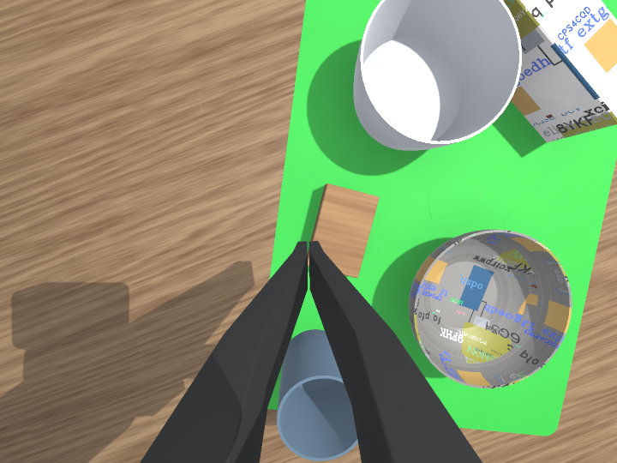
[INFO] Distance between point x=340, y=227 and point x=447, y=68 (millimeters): 152
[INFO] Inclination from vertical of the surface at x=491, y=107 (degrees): 4
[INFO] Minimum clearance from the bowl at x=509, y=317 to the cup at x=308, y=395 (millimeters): 51
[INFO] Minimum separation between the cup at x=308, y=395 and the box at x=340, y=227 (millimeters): 53
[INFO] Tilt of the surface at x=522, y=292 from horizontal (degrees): 36
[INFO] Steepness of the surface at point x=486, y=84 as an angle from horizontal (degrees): 82
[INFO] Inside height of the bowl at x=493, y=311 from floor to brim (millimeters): 36
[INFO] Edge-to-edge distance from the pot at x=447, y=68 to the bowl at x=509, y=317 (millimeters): 63
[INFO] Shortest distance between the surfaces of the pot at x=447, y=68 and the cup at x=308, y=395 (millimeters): 152
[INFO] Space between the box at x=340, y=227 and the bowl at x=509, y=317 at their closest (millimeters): 40
